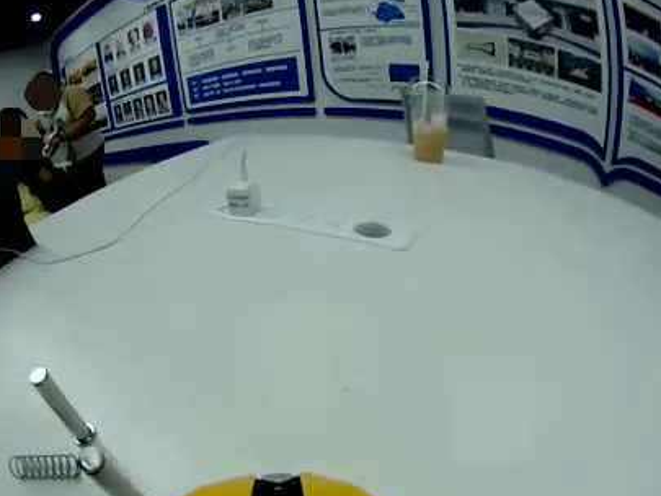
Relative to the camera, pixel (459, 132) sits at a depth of 58 inches.
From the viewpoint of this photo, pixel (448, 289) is 11 inches away.
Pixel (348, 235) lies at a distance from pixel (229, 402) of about 9 inches.
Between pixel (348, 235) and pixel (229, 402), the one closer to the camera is pixel (229, 402).
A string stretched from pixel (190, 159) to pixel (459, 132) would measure 47 inches.
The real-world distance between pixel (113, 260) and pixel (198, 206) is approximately 6 inches.
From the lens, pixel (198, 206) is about 19 inches away.
